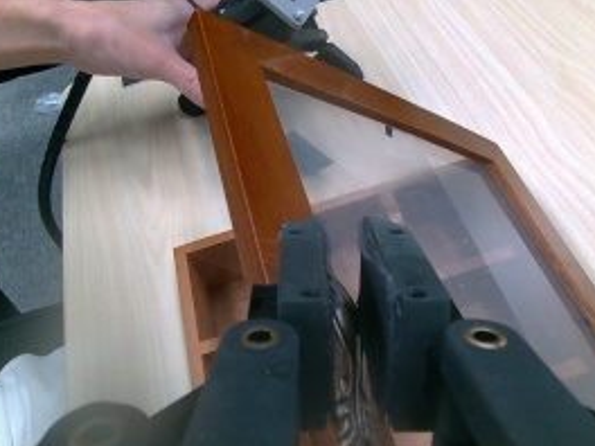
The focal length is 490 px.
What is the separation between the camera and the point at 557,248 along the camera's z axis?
0.28m

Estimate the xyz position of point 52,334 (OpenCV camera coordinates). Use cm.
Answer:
(-24.5, 11.2, 48.8)

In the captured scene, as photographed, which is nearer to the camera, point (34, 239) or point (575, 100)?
point (575, 100)

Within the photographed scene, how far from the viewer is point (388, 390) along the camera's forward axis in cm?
8.1

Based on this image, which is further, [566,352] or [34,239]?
[34,239]

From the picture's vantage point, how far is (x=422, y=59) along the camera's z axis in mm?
431

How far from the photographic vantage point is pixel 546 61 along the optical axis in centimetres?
40.7

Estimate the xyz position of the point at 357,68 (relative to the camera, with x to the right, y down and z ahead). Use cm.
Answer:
(4.9, -12.6, 40.0)

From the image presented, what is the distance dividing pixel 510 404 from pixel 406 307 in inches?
0.87

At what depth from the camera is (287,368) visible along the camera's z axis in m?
0.06

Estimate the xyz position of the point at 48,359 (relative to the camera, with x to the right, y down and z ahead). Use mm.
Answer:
(-219, 120, 429)

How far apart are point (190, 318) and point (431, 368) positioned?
19.1 cm

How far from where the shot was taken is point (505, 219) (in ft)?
0.93

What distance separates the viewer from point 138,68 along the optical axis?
332mm

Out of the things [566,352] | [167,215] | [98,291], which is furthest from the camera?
[167,215]

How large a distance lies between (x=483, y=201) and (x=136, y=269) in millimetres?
238

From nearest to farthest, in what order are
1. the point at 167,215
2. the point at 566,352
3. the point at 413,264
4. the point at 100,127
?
the point at 413,264
the point at 566,352
the point at 167,215
the point at 100,127

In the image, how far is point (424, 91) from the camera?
409 mm

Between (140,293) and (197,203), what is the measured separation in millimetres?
80

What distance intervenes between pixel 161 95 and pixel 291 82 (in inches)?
10.48

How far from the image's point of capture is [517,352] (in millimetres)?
66

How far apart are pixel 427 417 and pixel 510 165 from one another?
0.900 feet

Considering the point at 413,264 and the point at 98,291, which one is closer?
the point at 413,264
